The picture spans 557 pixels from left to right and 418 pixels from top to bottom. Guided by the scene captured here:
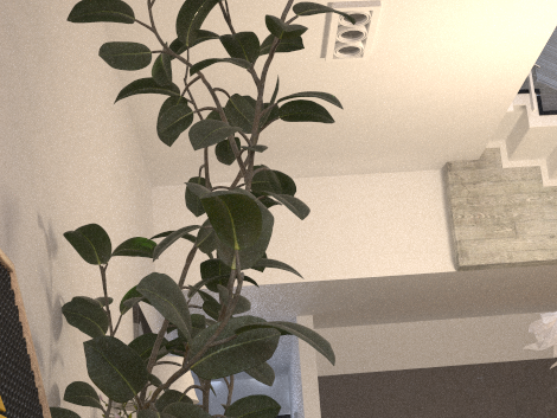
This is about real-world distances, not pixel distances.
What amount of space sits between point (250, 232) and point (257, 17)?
3668 mm

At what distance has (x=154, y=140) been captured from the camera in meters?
7.13

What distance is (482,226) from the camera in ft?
25.6

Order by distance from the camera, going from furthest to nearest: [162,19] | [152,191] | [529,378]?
1. [529,378]
2. [152,191]
3. [162,19]

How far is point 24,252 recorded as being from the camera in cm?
309

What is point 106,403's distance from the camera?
14.3 ft

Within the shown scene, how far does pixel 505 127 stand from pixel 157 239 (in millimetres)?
2727

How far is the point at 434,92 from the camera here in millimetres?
6678

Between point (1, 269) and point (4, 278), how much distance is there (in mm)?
25

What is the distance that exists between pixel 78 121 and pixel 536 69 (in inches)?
153

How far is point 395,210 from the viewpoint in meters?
8.01

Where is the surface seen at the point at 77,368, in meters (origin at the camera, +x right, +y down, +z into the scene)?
(-0.74, 0.59, 3.91)

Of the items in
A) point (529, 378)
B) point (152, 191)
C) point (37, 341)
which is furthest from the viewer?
point (529, 378)

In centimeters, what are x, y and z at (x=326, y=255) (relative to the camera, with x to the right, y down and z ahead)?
(36, 35, 789)

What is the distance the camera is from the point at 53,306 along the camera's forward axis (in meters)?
3.51

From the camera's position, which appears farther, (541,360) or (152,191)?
(541,360)

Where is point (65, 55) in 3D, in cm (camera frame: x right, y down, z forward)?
(-82, -60, 415)

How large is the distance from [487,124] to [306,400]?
294 cm

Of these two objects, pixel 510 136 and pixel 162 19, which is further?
pixel 510 136

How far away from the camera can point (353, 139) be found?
7.36 m

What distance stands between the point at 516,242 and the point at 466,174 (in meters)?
0.64

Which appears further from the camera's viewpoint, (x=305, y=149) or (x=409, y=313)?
(x=409, y=313)

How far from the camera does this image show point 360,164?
7863 mm
